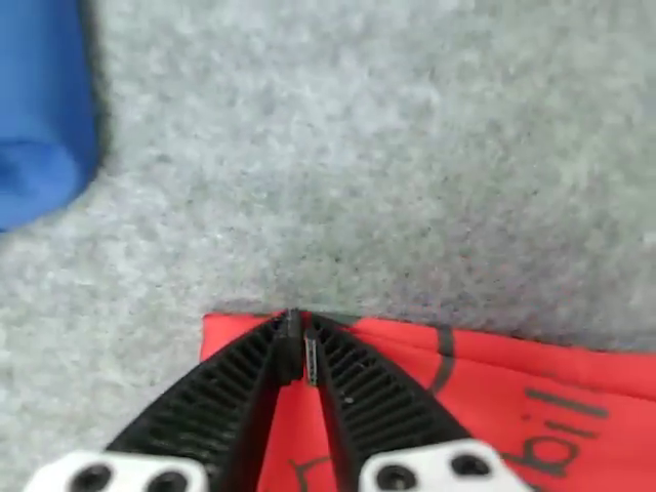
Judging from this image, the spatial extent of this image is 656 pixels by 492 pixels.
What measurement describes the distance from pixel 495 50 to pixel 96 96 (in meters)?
0.08

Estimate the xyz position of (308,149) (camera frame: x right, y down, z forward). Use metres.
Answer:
(-0.002, -0.020, 0.101)

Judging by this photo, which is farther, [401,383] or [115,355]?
[115,355]

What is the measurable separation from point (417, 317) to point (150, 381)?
6.9 cm

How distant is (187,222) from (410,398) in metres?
0.06

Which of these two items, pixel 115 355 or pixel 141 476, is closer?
pixel 141 476

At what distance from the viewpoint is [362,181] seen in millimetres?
103

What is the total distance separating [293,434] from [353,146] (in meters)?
0.07

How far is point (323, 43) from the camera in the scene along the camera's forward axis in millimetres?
94

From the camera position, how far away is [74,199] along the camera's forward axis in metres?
0.10

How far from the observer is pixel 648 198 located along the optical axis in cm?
10.5

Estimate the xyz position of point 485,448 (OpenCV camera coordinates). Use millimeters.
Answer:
(28, 34, 77)

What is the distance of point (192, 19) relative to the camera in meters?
0.09

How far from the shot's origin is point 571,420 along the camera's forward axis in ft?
0.40

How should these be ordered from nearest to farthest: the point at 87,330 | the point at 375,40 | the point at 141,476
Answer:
1. the point at 141,476
2. the point at 375,40
3. the point at 87,330

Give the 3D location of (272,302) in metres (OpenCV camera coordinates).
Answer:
(-0.011, 0.014, 0.112)

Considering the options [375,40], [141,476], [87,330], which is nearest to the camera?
[141,476]

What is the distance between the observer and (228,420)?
88 mm

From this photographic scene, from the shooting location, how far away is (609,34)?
0.09 metres

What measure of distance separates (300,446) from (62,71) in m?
0.10

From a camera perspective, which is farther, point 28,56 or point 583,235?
point 583,235

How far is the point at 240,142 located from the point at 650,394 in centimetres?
11.9

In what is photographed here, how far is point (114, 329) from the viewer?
114 mm
